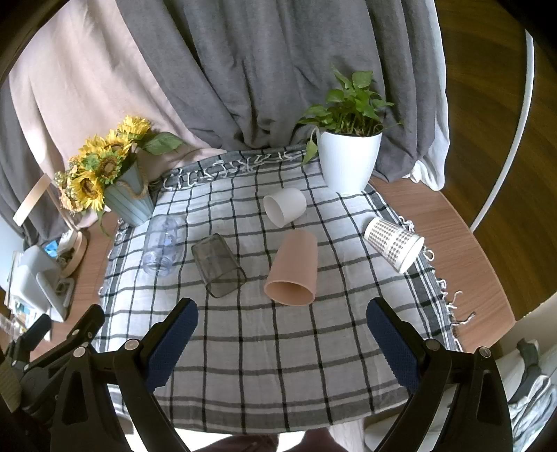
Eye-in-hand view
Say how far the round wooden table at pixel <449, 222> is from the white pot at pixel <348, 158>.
Roughly 28.9cm in a straight line.

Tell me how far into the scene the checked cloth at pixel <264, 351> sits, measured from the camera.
Estimated at 28.4cm.

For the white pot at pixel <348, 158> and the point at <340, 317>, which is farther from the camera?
The white pot at pixel <348, 158> is further.

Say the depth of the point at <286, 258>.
30.8cm, roughly.

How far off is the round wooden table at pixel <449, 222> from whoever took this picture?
Approximately 39.1cm.

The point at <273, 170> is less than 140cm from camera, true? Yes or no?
yes

